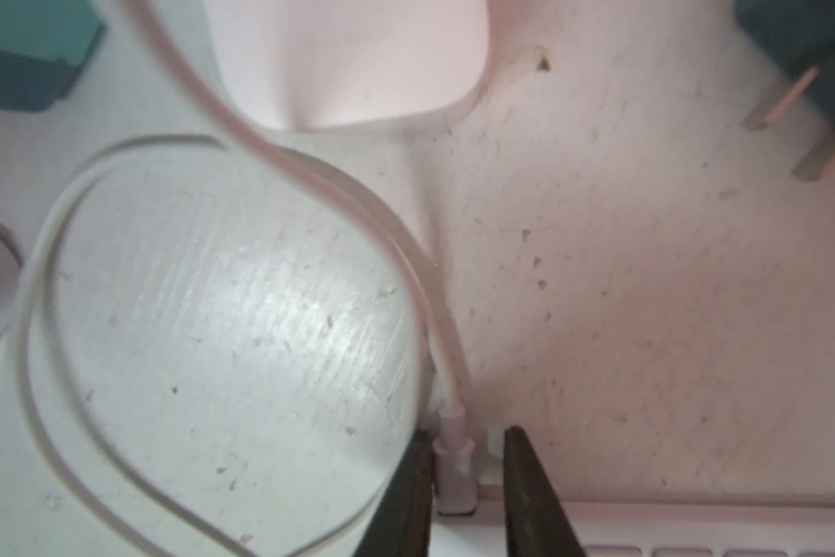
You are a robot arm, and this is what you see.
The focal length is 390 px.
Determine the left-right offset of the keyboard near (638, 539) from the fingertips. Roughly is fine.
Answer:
Estimate: 4 centimeters right.
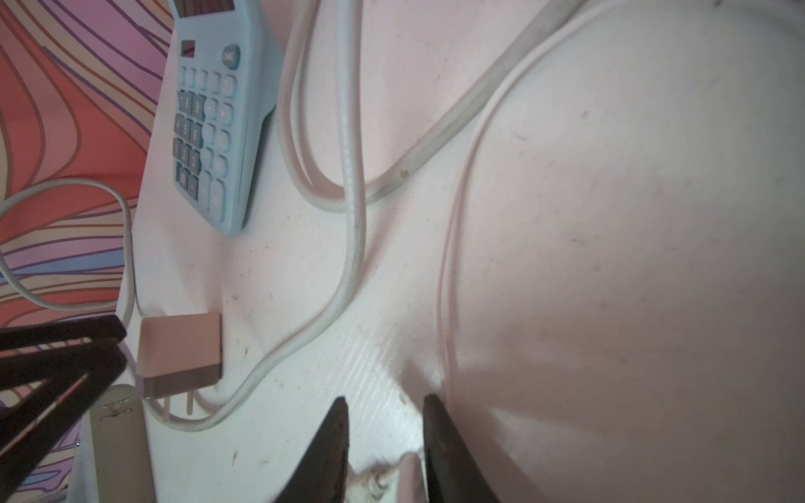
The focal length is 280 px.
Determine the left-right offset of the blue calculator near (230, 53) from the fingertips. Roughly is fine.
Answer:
Estimate: 9 centimeters left.
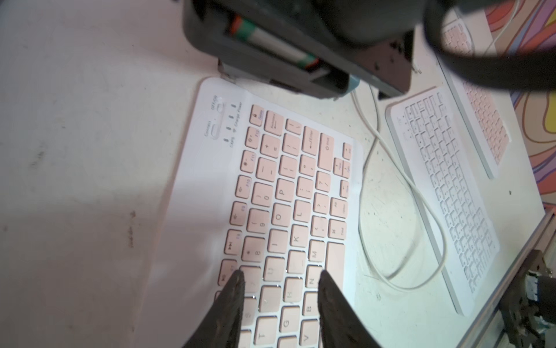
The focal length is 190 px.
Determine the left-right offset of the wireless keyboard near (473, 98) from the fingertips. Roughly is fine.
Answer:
Estimate: 33 centimeters right.
